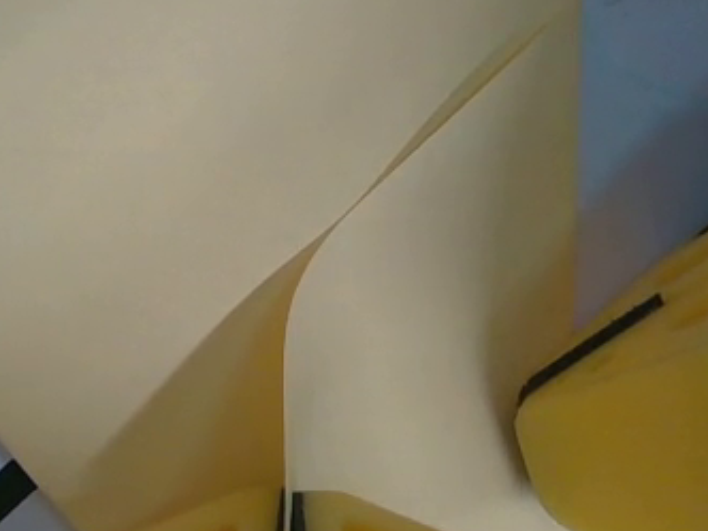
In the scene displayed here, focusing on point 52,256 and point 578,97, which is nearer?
point 52,256

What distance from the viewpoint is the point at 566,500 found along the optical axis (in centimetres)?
10.4

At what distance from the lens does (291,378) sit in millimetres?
100

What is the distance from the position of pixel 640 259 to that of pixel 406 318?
0.04 metres

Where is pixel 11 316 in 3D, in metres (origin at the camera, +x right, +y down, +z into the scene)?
(-0.036, 0.005, 0.087)

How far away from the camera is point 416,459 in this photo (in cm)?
10.6

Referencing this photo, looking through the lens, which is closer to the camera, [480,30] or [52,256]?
[52,256]

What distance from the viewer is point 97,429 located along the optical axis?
0.09m

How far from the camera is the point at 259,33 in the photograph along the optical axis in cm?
10.3

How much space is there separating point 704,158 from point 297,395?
0.07 metres

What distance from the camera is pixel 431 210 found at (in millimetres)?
111

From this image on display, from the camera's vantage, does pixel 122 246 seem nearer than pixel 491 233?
Yes

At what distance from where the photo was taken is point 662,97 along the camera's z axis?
130mm

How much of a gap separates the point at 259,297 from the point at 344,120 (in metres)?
0.03

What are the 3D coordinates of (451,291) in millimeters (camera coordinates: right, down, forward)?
(12, 3, 111)

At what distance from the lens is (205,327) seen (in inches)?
3.79

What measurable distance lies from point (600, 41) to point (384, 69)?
0.121ft

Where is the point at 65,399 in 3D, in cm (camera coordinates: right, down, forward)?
(-3.1, 1.4, 8.9)

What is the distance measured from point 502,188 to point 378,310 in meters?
0.03

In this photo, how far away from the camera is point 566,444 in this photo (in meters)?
0.10
